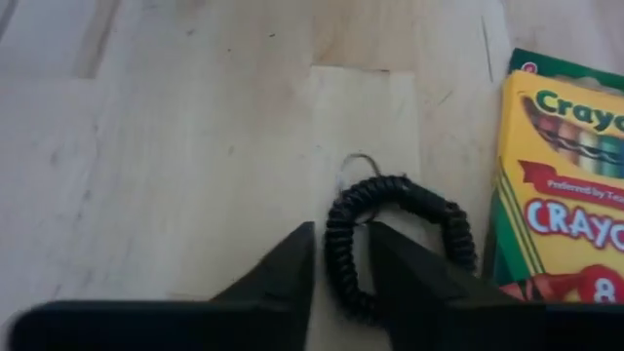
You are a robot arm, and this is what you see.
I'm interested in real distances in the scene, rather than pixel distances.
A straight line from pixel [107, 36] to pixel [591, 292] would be 19.1 centimetres long.
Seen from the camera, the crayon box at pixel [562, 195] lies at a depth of 10.3 centimetres.
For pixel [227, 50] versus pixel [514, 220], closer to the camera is pixel [514, 220].
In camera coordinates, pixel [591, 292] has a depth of 9.4 centimetres.
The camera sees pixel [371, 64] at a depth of 12.7 centimetres.
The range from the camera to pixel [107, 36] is 12.4 centimetres.
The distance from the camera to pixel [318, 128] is 11.7 centimetres.
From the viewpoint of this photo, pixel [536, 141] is 10.9 centimetres away.
